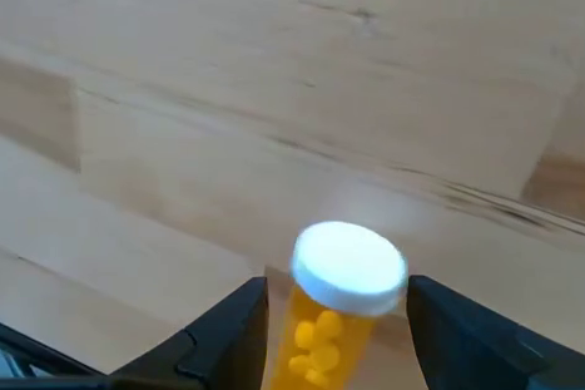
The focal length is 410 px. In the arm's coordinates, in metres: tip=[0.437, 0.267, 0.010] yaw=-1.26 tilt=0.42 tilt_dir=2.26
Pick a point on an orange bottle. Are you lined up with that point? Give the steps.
Orange bottle: pixel (350, 265)
Where the gripper would land: (344, 291)
Error right in the picture: about 0.003 m
Error up in the picture: about 0.015 m
Picture right, in the arm's axes = (cos(yaw), sin(yaw)) = (cos(-1.26), sin(-1.26)) = (0.306, -0.952)
Picture up, in the arm's axes = (-sin(yaw), cos(yaw)) = (0.952, 0.306)
Move = error right * picture right + error up * picture up = 0.003 * (0.306, -0.952) + 0.015 * (0.952, 0.306) = (0.015, 0.002) m
New position = tip + move = (0.437, 0.267) + (0.015, 0.002) = (0.452, 0.269) m
Distance to move = sqrt(0.015^2 + 0.002^2) = 0.015 m
Lined up (within 0.02 m)? 0.015 < 0.02, so yes
